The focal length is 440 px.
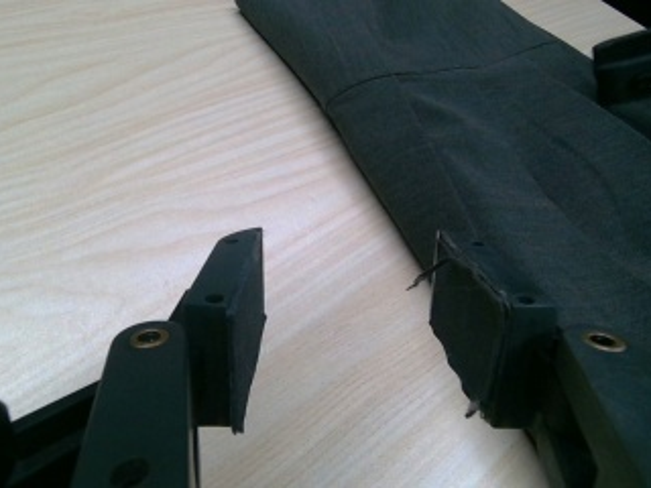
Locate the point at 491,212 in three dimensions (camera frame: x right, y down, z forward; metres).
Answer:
(0.079, -0.015, 0.212)

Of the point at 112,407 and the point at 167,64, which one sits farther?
the point at 167,64

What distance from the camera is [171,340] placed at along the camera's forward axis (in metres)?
0.069

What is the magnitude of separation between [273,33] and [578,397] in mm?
268

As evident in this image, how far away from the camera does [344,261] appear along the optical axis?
0.200 meters

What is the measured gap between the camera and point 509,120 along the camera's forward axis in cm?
27.0

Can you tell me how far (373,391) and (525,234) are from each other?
0.349ft

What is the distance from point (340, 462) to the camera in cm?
15.0

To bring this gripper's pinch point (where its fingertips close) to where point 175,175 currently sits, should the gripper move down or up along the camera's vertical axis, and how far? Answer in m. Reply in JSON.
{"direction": "up", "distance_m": 0.040}

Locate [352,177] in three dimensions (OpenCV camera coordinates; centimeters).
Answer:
(1.4, -3.5, 23.2)

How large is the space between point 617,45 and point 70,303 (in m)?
0.340

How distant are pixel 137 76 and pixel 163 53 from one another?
0.086ft

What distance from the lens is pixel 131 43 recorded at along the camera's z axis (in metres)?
0.254

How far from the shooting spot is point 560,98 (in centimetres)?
28.7

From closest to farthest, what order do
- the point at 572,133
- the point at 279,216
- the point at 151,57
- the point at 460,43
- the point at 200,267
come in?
the point at 200,267 → the point at 279,216 → the point at 151,57 → the point at 572,133 → the point at 460,43

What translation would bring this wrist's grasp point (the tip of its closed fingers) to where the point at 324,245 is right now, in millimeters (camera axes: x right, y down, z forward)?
(-7, -7, 88)

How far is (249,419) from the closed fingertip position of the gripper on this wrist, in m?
0.073

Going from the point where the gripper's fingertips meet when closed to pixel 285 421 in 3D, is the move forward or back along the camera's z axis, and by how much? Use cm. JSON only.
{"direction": "forward", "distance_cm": 3.9}

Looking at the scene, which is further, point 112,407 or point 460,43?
point 460,43

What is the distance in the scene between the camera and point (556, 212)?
0.226 meters

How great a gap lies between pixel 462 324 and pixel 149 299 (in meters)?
0.123

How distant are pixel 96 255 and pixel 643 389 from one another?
0.576ft

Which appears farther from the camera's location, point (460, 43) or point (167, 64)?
point (460, 43)

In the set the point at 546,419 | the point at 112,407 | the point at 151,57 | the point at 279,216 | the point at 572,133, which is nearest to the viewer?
the point at 112,407

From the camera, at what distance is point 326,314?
181mm

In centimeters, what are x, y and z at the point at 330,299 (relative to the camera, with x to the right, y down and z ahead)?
(0.2, 2.4, 18.6)

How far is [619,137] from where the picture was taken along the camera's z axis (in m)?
0.268
